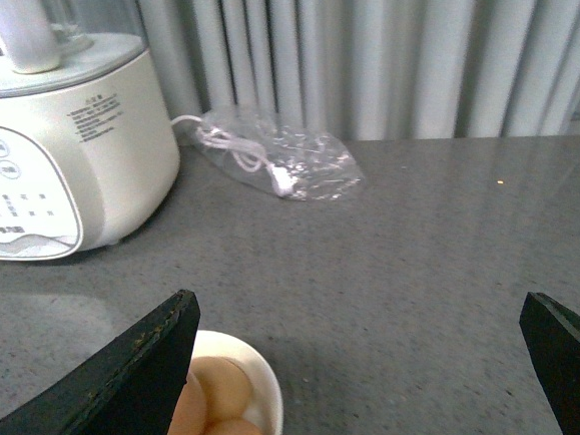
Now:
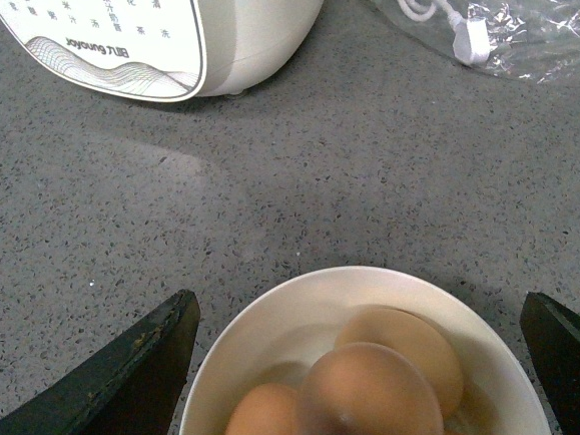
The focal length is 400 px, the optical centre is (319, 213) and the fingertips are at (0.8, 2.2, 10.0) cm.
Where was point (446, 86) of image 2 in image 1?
[268, 213]
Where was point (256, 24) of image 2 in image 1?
[119, 195]
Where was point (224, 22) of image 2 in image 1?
[93, 198]
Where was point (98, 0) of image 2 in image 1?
[1, 200]
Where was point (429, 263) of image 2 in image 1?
[248, 331]
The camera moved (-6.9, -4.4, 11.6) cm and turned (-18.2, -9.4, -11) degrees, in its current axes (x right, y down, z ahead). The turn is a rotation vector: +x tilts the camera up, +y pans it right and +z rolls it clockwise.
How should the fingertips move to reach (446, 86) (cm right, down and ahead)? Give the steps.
Match in image 1: (268, 213)
Lens distortion: small
With the camera's turn undone = (268, 213) rotated by (18.2, 9.4, 11) degrees = (347, 79)
Disparity in x = 347 - 446 = -99 px
Pixels from centre = 347 - 319 = 28 px
Depth = (focal length · move right - pixels from centre · move ahead) / disparity = (400 · (-6.9) - 28 · 11.6) / (-99) = (-2760 - 324.8) / (-99) = -3084.8 / (-99) = 31.2 cm
Right of the camera = (x - centre x) · depth / focal length = (446 - 319) · 31.2 / 400 = 9.9 cm
Down from the camera = (y - centre y) · depth / focal length = (86 - 213) · 31.2 / 400 = -9.9 cm
Offset = (right, down, depth) - fingertips = (9.9, -9.9, 31.2) - (0.8, 2.2, 10.0) = (9.1, -12.1, 21.2) cm
Between the fingers? no
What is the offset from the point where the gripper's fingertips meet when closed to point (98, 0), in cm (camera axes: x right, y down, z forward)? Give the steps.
Match in image 1: (1, 200)
Lens distortion: small, but the shift is too small to rely on once the turn is undone
Depth by eye ≈ 21.5 cm
Right of the camera ≈ -12.0 cm
Down from the camera ≈ -11.6 cm
Offset = (right, down, depth) - fingertips = (-12.0, -11.6, 21.5) - (0.8, 2.2, 10.0) = (-12.8, -13.8, 11.5) cm
Between the fingers? no
